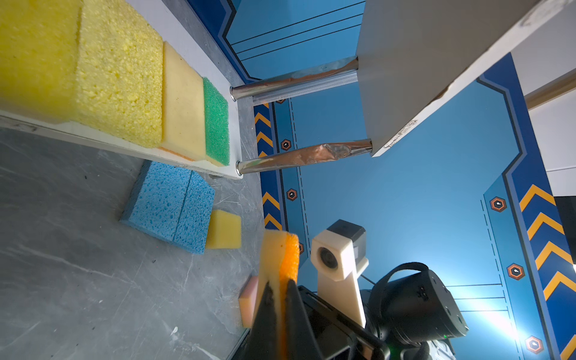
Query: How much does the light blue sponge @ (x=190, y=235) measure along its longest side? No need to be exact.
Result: 12 centimeters
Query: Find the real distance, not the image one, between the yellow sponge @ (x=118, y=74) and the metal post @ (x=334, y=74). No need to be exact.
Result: 36 centimeters
